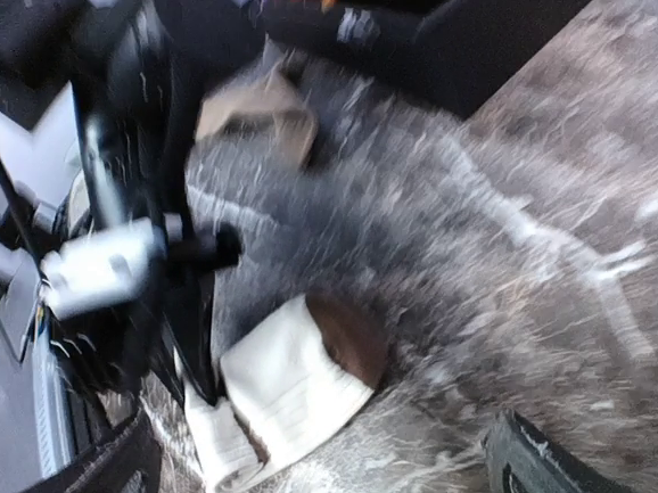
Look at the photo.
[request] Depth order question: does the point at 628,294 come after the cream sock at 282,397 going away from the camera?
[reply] no
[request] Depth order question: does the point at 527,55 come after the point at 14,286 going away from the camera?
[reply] no
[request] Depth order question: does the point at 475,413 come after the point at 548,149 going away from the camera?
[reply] no
